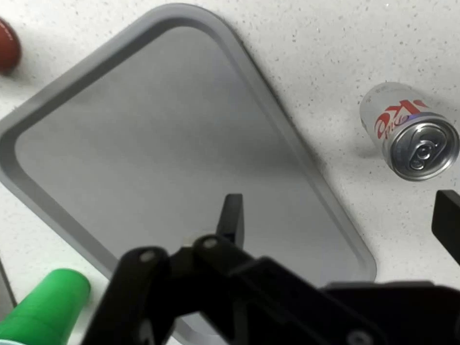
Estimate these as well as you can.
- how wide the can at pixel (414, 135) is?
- 0.05 m.
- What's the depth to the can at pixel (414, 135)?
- 0.26 m.
